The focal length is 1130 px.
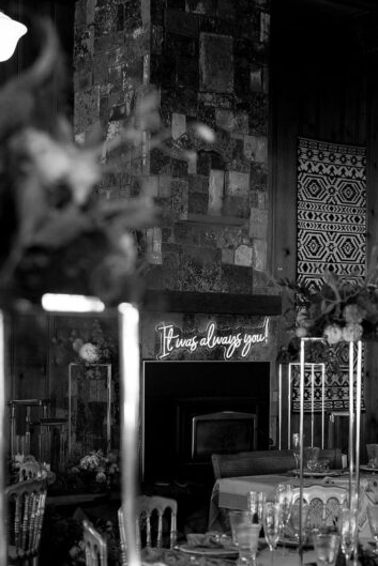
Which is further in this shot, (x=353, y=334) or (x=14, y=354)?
(x=14, y=354)

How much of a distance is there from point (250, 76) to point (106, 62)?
113 centimetres

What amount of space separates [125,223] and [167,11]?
6838mm

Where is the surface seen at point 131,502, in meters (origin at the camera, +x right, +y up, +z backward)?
(-0.08, -0.30, -1.53)

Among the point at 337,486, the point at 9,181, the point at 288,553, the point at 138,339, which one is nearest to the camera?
the point at 9,181

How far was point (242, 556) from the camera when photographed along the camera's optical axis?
370 centimetres

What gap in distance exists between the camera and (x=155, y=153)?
7885 mm

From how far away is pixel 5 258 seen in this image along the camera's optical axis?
4.86ft

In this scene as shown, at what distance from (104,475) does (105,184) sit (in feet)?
7.33

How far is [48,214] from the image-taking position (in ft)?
4.80

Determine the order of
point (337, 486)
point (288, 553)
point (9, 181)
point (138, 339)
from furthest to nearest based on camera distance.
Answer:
point (138, 339), point (337, 486), point (288, 553), point (9, 181)

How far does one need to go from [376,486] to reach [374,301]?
223 centimetres

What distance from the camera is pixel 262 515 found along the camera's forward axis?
3.98 metres

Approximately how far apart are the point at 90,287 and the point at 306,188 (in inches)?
331

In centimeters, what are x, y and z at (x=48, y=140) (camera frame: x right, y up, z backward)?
(-18, 18, -144)

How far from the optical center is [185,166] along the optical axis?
8.16 m

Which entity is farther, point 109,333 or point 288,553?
point 109,333

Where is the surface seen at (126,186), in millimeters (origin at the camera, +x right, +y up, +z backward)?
(-442, 684, -8136)

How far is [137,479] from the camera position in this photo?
24.9ft

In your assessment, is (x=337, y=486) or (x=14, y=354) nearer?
(x=337, y=486)

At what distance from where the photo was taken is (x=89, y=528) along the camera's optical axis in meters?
3.87

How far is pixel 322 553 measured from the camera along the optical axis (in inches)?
143

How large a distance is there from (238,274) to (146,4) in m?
2.03
